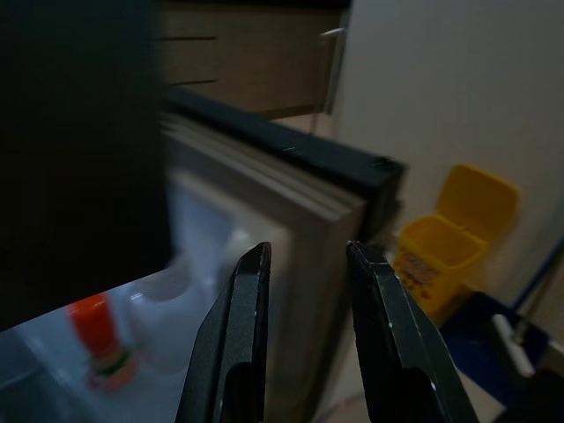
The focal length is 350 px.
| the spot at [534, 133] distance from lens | 85.2 centimeters |
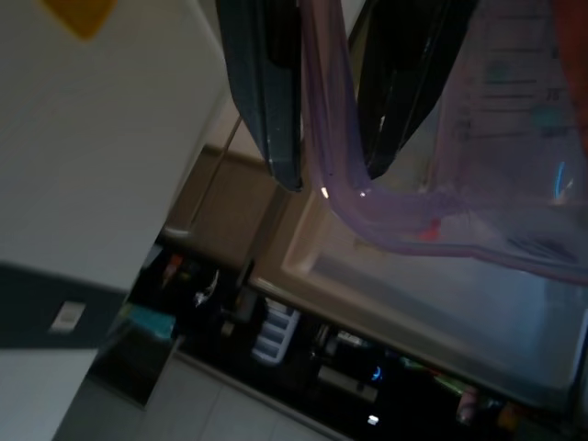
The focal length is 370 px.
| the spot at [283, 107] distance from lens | 7.4 centimeters |
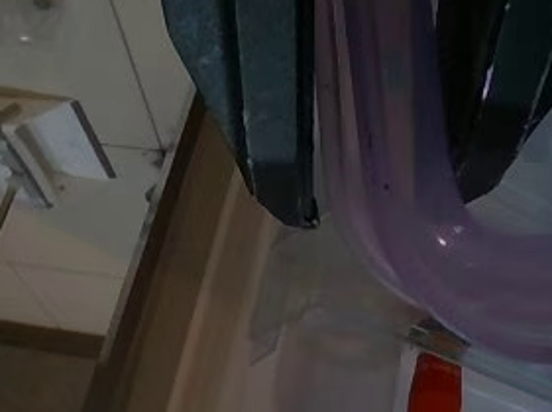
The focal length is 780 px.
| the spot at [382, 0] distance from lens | 8.0 centimeters |
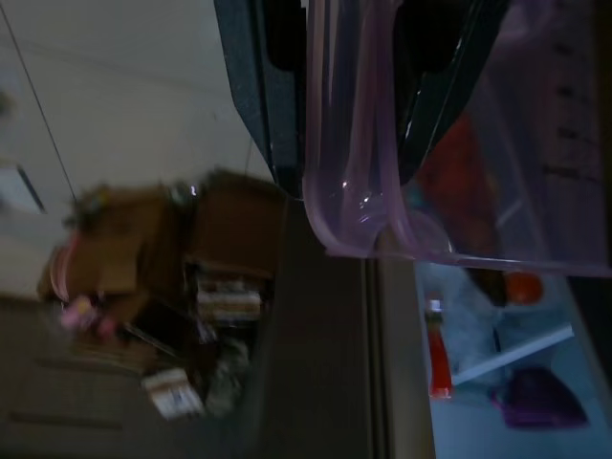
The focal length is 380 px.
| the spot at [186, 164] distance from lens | 98.8 centimeters |
